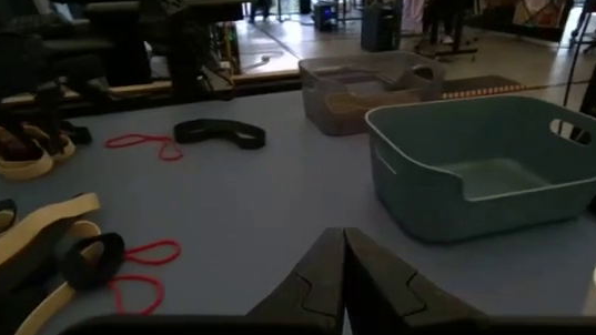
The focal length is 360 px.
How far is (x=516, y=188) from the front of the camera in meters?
0.366

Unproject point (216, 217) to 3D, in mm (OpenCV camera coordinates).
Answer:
(-77, 49, 349)

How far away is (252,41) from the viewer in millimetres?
4220

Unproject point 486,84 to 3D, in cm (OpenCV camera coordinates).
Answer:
(181.8, -79.4, 342.2)

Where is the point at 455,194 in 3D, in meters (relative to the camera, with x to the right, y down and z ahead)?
(0.116, 0.020, 0.259)

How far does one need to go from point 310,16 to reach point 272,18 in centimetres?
51.4

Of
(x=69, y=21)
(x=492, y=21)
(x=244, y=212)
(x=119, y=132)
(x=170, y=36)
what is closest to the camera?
(x=244, y=212)

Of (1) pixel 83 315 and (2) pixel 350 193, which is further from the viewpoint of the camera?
(2) pixel 350 193

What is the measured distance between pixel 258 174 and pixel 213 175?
52mm

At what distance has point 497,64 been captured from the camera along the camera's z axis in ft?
13.276

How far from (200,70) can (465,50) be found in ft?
15.103

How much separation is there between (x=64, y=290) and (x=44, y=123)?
0.260 meters

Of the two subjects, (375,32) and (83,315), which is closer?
(83,315)

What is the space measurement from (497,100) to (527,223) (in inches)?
5.97

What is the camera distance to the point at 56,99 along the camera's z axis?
1.390ft

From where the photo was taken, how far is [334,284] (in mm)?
68

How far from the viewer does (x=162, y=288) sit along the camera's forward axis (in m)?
0.269

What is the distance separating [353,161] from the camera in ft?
1.452

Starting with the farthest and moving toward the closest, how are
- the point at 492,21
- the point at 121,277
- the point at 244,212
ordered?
the point at 492,21 → the point at 244,212 → the point at 121,277

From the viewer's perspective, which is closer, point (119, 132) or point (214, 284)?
point (214, 284)

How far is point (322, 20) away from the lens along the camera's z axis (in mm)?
4678

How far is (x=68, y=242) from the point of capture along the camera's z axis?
1.002 feet

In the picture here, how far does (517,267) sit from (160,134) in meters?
0.480
